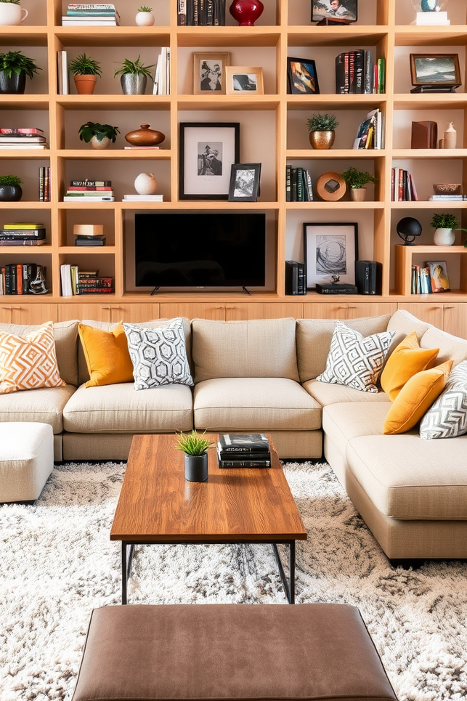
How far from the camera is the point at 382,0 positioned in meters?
4.87

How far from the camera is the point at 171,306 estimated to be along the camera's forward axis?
489 centimetres

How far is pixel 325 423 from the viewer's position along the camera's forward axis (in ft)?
12.6

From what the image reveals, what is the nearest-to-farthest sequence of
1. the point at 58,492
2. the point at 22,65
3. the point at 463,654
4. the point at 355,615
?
the point at 355,615, the point at 463,654, the point at 58,492, the point at 22,65

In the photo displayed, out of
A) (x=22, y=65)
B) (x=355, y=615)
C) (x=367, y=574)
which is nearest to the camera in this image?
(x=355, y=615)

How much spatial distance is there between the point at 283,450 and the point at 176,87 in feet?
8.14

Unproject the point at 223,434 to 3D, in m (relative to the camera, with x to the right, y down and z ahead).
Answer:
(-0.05, 0.38, 3.35)

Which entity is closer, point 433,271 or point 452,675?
point 452,675

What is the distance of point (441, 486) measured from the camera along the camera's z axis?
9.05 feet

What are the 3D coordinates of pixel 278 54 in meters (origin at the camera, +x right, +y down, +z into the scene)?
(0.31, -2.00, 4.83)

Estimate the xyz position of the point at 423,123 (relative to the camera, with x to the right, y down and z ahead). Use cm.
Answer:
(134, -161, 515)

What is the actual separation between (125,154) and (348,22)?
1.77m

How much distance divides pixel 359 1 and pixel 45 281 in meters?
2.98

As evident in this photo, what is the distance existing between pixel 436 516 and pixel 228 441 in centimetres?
85

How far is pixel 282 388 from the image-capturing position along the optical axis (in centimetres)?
407

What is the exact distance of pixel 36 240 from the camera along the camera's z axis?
16.3ft

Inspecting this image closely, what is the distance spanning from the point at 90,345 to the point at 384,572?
2.07 metres

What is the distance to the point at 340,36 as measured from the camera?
484 cm

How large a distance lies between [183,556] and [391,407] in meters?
1.14

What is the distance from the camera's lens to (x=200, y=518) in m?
2.49

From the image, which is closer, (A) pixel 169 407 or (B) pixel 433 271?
(A) pixel 169 407

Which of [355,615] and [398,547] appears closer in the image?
[355,615]

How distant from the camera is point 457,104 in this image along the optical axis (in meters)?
5.11
